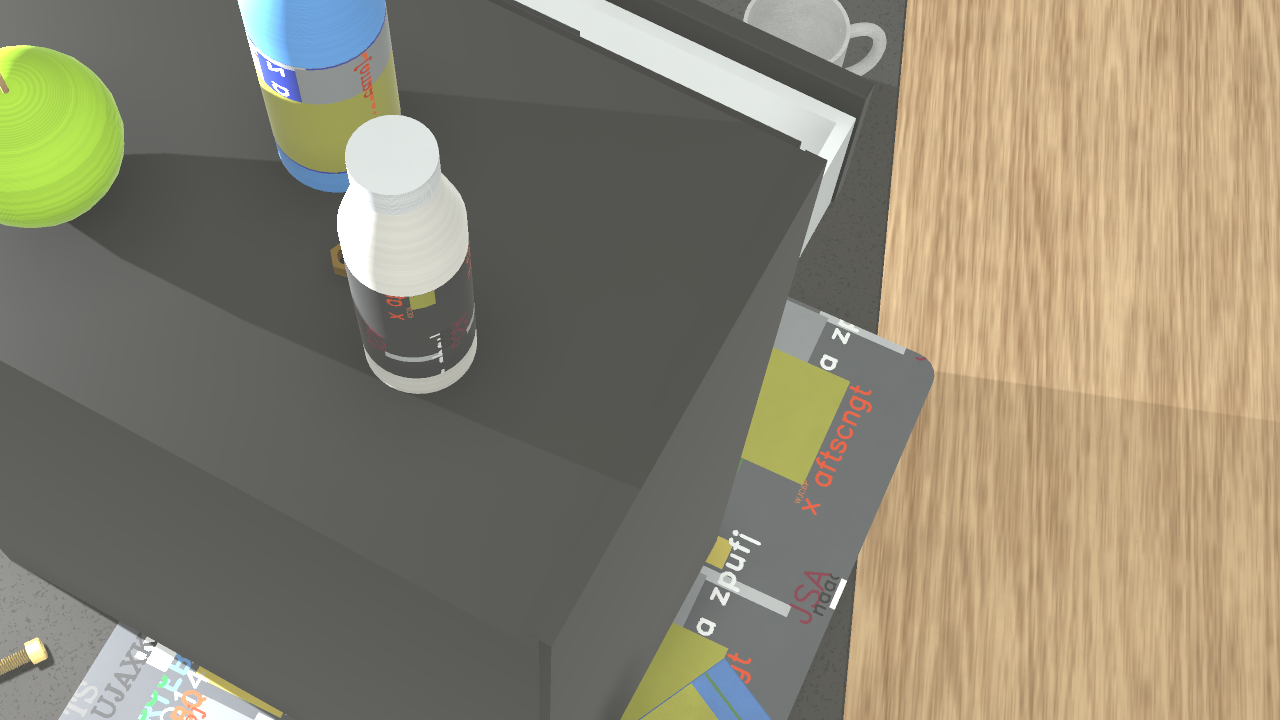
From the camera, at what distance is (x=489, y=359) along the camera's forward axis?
676mm

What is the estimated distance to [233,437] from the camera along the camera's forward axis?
657 millimetres

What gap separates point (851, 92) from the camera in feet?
2.957

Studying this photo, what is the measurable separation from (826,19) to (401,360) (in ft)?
2.388

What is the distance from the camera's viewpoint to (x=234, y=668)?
1.059 metres

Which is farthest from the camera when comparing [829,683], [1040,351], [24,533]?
[1040,351]

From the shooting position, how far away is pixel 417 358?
2.093 feet

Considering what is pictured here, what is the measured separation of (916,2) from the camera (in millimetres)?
2168

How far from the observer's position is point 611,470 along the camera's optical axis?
25.95 inches

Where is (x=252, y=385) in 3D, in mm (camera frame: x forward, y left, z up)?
(666, 151, -10)

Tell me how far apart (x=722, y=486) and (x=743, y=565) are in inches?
7.12

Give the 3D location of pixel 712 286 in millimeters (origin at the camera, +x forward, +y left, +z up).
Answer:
(694, -29, 30)

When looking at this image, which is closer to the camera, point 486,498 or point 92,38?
point 486,498

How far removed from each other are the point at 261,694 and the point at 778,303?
485 mm

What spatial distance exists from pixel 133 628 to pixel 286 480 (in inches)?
21.35

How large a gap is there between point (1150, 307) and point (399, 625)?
1.479 metres

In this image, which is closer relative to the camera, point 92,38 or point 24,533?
point 92,38

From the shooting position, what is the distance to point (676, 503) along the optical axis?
0.807 m

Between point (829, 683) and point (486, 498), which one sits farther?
point (829, 683)

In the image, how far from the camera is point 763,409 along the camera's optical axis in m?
1.227

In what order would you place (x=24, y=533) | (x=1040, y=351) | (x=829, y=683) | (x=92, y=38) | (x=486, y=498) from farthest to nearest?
1. (x=1040, y=351)
2. (x=829, y=683)
3. (x=24, y=533)
4. (x=92, y=38)
5. (x=486, y=498)

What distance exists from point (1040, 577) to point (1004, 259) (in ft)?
1.282

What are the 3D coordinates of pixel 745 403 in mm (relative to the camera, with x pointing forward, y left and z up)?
(897, -55, -23)
